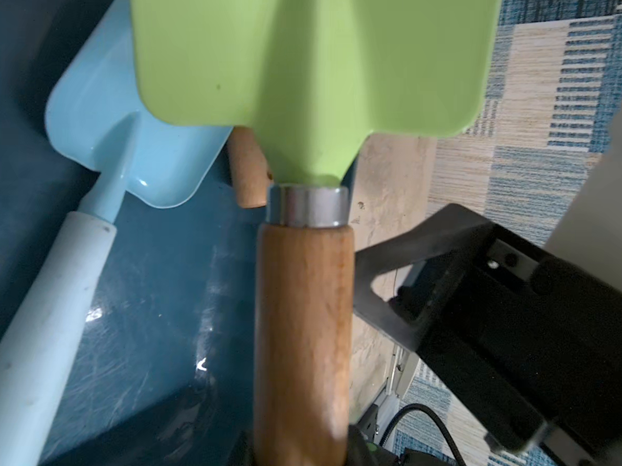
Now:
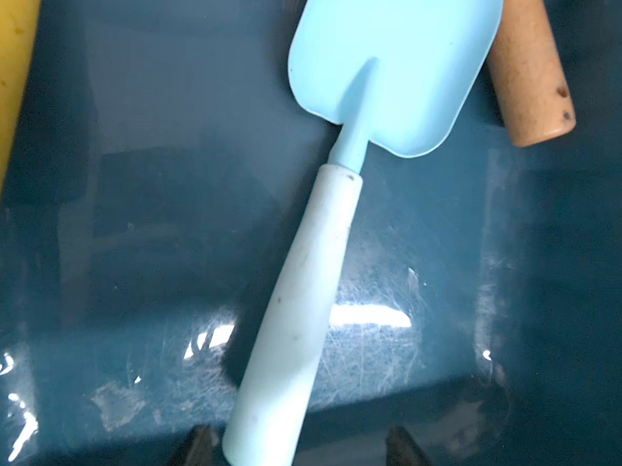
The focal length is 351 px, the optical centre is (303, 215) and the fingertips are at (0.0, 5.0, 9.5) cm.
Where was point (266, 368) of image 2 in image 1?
out of view
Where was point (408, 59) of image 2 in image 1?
[165, 126]
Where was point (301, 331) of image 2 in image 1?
[36, 394]
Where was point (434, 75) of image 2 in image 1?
[186, 144]
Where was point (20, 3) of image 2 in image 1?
out of view
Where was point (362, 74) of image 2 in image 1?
[123, 128]
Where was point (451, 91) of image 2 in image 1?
[198, 158]
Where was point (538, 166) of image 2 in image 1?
[250, 220]
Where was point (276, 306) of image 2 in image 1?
[4, 372]
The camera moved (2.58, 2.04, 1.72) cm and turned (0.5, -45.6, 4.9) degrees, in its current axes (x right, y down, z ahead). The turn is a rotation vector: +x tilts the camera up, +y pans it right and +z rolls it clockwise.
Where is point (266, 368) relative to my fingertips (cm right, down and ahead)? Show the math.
In image 1: out of view, so can't triangulate
Estimated depth: about 12.1 cm
Right of the camera: about -1.3 cm
Down from the camera: about 5.0 cm
Offset = (right, down, depth) - fingertips = (-1.3, 5.0, 12.1) - (0.0, 5.0, 9.5) = (-1.3, 0.0, 2.6) cm
If I closed now, would that point be between the fingertips? no
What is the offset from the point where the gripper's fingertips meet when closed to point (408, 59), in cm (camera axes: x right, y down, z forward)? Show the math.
In image 1: (165, 126)
Lens distortion: small
Without the rotation = (165, 126) rotated by (-0.5, 45.6, -4.9) degrees = (452, 128)
Shift in y = 128 - 59 = 69 px
Pixels from centre = 128 - 215 = -87 px
Depth = (focal length * move down - pixels from centre * move ahead) / shift = (351 * 2.04 - (-87) * 1.72) / 69 = (716.04 - (-149.64)) / 69 = 865.68 / 69 = 12.5 cm
Right of the camera: about 3.8 cm
Down from the camera: about -5.2 cm
Offset = (right, down, depth) - fingertips = (3.8, -5.2, 12.5) - (0.0, 5.0, 9.5) = (3.8, -10.2, 3.0) cm
If I closed now, would that point be between the fingertips? no
